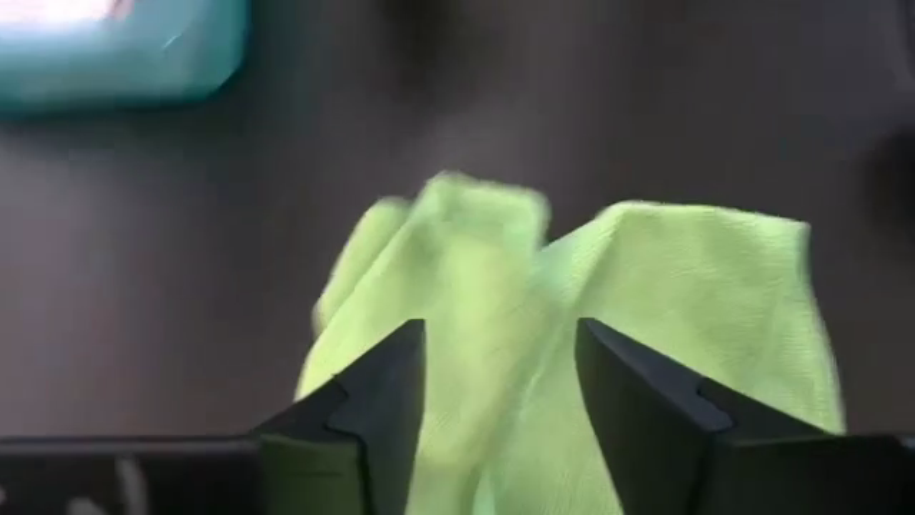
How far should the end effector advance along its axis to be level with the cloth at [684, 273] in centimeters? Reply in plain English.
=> The forward offset of the cloth at [684, 273] from the gripper's fingertips along the approach axis is 9.4 centimeters.
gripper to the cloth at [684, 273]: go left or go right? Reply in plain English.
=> For alignment with the cloth at [684, 273], the direction of travel is right.
